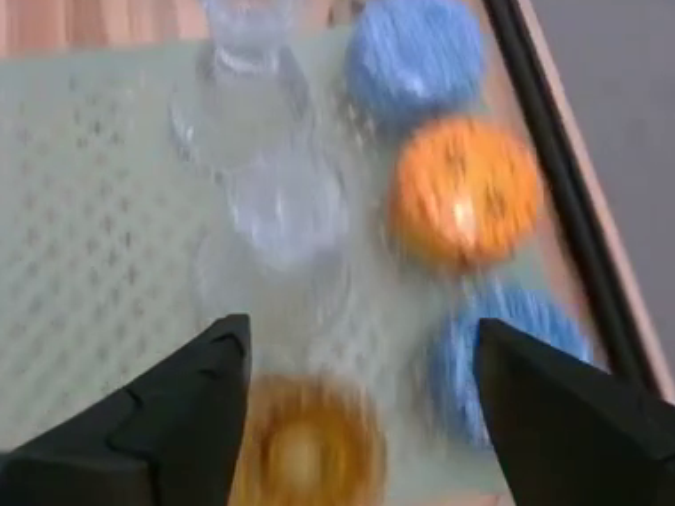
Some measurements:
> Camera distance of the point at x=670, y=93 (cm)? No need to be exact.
159
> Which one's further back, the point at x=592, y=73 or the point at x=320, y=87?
point at x=592, y=73
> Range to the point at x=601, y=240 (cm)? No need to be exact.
43
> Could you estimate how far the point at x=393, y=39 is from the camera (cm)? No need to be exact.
24
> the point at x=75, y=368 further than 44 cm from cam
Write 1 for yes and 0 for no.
0
